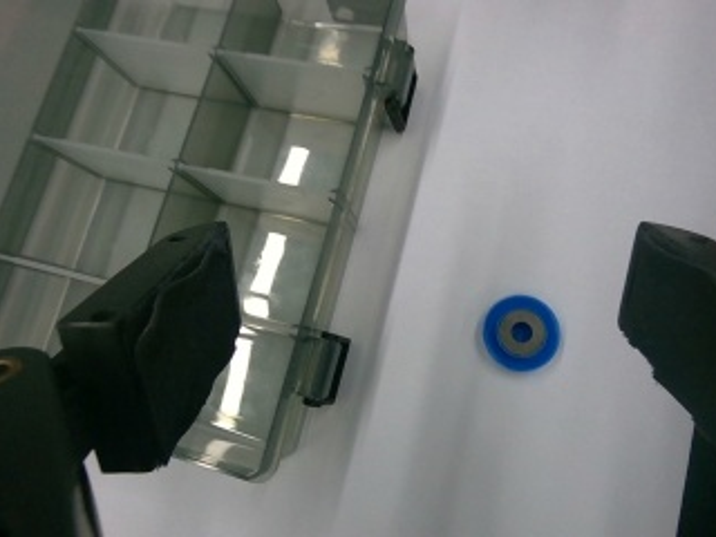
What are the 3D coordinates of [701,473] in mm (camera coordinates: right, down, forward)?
(125, 75, 165)

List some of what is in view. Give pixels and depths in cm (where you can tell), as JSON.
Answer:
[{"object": "small blue ring", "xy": [522, 332]}, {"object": "compartment box", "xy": [202, 168], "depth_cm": 18.5}]

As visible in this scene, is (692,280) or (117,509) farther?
(117,509)

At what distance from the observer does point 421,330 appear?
0.197m

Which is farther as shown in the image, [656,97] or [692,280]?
[656,97]

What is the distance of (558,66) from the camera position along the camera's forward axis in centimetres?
20.8

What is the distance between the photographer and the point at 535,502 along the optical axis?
0.578 ft

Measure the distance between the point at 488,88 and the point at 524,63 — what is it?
20 mm

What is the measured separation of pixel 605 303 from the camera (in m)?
0.185

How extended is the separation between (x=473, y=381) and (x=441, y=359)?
1.5cm

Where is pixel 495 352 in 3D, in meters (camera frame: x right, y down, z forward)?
(0.054, 0.033, 0.185)

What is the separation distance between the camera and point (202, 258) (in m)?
0.088

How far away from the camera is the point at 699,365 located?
73mm

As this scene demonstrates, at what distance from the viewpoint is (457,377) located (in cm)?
19.1

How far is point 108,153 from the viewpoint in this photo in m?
0.197

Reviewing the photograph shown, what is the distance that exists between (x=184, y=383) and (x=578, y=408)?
0.505ft

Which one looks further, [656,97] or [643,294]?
[656,97]

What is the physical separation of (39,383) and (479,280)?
0.524 feet
